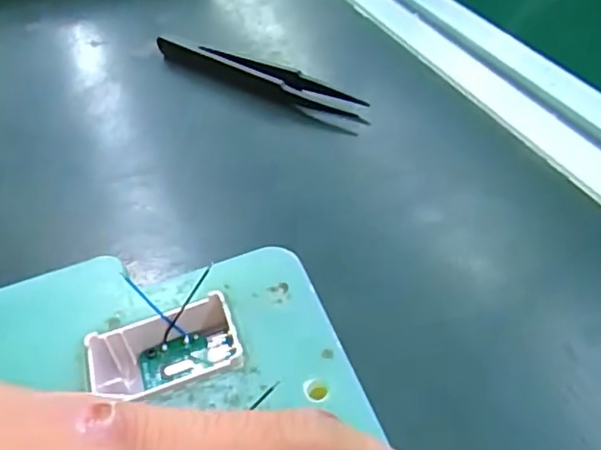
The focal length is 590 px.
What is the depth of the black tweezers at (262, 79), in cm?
24.9
